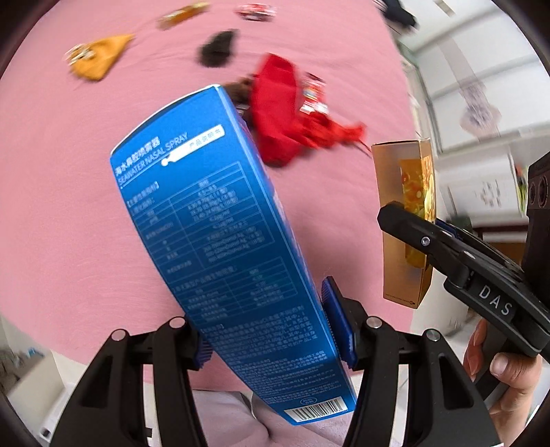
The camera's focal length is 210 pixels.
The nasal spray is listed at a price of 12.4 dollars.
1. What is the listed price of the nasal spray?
The listed price is 12.4 dollars.
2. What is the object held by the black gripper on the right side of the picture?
It is a small box with brown and golden-orange sides.
3. For this image, determine the depth of the spot at pixel (293, 218). Report lengths in millimeters.
Around 299 mm.
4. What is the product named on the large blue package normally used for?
Rinsing or moistening the nose
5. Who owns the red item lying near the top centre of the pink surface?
The photo cannot tell
6. Depth reading at the blue box at (220, 241), in millimeters?
Around 63 mm.
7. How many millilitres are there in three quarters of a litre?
750 millilitres
8. Estimate the distance between the camera and the spot at pixel (237, 272). Report lengths in millimeters.
Around 65 mm.
